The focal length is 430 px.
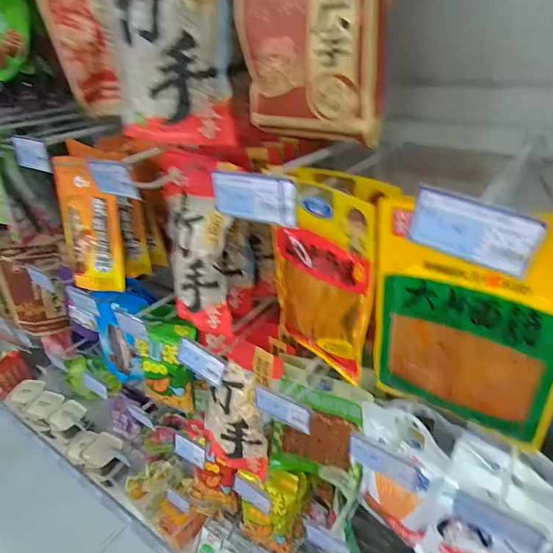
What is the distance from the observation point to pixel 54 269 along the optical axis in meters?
1.066

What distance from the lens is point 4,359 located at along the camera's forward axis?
185.6 centimetres

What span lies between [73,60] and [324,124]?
1.391 ft

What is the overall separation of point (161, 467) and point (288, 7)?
1370 mm

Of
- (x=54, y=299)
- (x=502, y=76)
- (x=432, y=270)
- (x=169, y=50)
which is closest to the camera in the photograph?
(x=432, y=270)

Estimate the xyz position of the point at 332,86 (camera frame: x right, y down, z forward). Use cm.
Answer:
(5.5, -18.5, 42.6)

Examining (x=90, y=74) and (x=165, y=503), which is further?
(x=165, y=503)

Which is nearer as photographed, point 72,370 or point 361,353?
point 361,353

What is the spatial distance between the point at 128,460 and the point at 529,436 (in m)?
1.295

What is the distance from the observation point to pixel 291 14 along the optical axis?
41.8cm

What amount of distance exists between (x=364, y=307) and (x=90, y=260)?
0.451 meters

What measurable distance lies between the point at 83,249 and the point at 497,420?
642 mm

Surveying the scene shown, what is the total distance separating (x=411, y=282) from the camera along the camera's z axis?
1.451 ft

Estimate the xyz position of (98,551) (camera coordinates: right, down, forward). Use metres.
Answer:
(-0.609, 0.941, 1.461)

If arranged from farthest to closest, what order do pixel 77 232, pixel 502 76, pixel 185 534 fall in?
pixel 185 534 > pixel 77 232 > pixel 502 76

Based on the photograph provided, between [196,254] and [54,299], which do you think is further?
[54,299]

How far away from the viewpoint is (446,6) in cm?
55.1

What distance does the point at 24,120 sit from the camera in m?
1.042

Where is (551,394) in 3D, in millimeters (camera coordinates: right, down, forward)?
(262, 112, 399)

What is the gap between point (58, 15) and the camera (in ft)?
2.022

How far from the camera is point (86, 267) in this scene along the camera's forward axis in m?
0.709

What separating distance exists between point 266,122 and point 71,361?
94.9cm

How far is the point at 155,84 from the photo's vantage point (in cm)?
51.4
